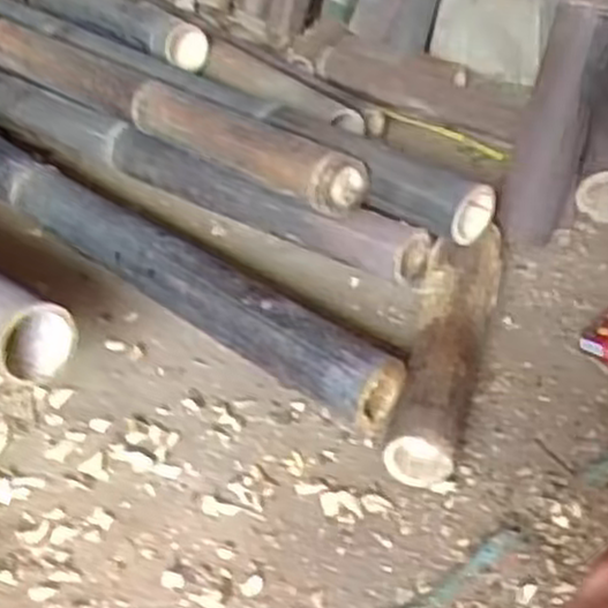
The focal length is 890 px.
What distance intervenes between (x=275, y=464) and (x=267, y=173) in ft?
1.148

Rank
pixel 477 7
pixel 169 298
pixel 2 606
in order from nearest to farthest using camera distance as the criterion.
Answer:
pixel 2 606 → pixel 169 298 → pixel 477 7

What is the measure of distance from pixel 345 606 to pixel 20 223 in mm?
639

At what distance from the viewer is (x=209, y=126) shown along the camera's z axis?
1.017 m

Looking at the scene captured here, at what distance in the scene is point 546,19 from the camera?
1287 mm

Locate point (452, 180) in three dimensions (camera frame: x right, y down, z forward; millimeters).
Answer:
(153, -127, 911)

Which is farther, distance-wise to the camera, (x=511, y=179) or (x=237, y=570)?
(x=511, y=179)

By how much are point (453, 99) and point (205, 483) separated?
2.455 ft

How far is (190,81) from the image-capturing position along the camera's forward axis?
1126 mm

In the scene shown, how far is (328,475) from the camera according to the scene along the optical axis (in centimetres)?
73.9

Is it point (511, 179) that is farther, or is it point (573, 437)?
point (511, 179)

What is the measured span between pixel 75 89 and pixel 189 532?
67.9cm

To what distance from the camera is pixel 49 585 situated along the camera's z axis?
0.664 metres

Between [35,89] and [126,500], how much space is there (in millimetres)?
701

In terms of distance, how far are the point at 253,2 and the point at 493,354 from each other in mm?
1035

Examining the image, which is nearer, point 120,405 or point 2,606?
point 2,606

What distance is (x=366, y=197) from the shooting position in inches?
37.73

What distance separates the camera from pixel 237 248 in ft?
3.383

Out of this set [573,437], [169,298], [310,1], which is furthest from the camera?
[310,1]

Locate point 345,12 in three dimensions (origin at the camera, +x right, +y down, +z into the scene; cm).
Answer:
(7.5, -51.9, 158.9)

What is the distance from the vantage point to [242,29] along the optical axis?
1.581m

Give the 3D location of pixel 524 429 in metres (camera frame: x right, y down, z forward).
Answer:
(0.194, 0.111, 0.774)

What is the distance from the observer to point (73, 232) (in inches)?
38.14
